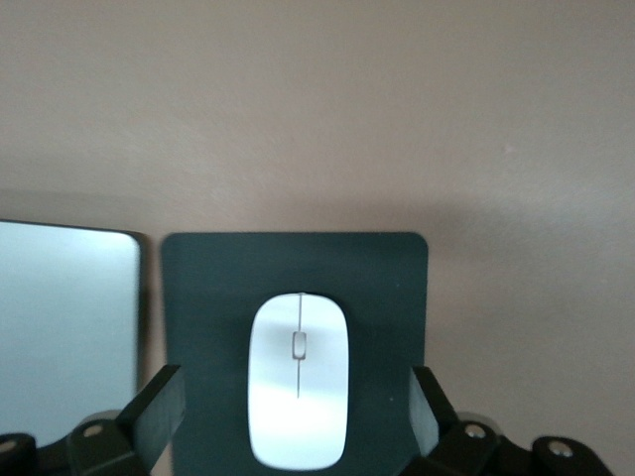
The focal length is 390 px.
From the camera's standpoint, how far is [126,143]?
0.226 metres

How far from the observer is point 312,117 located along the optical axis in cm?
22.5

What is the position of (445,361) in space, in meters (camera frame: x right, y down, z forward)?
(0.079, 0.076, 0.243)

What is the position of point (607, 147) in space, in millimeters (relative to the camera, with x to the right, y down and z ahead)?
(172, -57, 228)

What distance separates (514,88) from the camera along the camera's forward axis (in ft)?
0.734

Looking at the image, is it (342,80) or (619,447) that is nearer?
(342,80)

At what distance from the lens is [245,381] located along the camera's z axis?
0.244m

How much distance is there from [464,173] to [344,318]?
11.2 centimetres

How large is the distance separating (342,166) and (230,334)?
0.125m

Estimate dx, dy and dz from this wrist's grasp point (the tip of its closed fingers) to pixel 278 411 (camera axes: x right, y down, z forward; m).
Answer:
(-0.015, 0.040, 0.067)

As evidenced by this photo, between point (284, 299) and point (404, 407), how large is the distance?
0.106 meters

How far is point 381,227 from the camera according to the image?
23.3 centimetres

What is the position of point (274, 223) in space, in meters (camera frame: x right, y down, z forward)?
(-0.028, -0.011, 0.232)

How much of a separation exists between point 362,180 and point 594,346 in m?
0.182

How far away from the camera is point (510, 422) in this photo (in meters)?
0.248

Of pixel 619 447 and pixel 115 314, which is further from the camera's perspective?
pixel 619 447

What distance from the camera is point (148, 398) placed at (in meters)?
0.124

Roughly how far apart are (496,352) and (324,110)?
0.184 meters

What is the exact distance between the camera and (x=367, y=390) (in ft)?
0.804

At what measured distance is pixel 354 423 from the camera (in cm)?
24.8

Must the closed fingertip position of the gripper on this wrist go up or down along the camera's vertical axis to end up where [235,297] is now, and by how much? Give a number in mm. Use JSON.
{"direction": "up", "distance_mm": 29}

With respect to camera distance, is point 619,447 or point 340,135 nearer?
point 340,135

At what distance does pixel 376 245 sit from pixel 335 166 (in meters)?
0.053

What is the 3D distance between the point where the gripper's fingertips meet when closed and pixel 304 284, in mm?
81

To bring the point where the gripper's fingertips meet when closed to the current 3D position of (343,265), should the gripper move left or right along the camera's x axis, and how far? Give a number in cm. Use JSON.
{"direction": "right", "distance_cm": 2.4}
